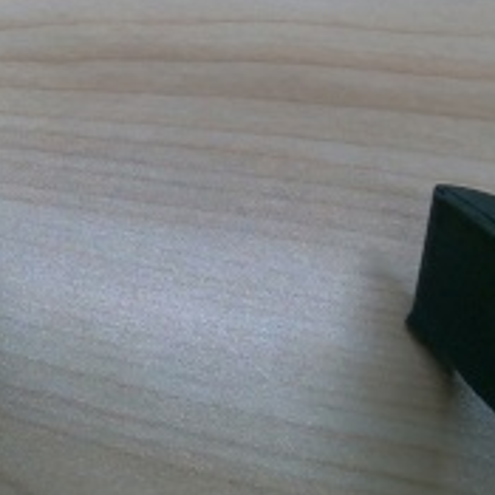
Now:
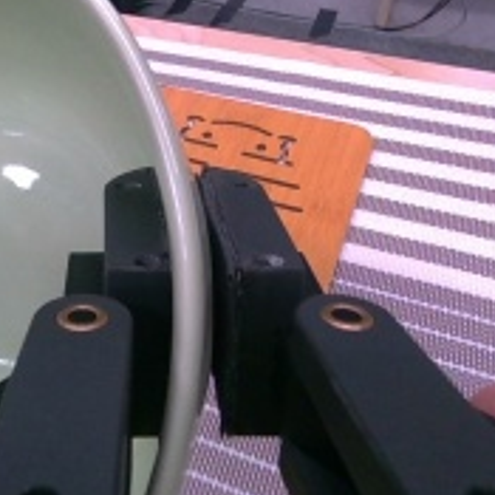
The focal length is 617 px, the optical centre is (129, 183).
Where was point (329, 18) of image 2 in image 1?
out of view
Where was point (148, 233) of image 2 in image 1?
on the gripper
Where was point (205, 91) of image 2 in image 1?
out of view
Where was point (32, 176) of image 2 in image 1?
out of view
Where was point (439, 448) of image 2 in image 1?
on the gripper
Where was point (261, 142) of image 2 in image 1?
out of view
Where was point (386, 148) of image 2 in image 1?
out of view
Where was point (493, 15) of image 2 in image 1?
out of view
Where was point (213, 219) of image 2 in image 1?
on the gripper
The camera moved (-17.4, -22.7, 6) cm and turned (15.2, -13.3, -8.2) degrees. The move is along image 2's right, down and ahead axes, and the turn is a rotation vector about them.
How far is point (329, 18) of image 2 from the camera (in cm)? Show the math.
In image 1: out of view, so can't triangulate
Estimated depth ~ 160.8 cm
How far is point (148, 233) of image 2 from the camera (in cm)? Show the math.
In image 1: it moves with the camera, so can't triangulate
Estimated depth ~ 8.4 cm
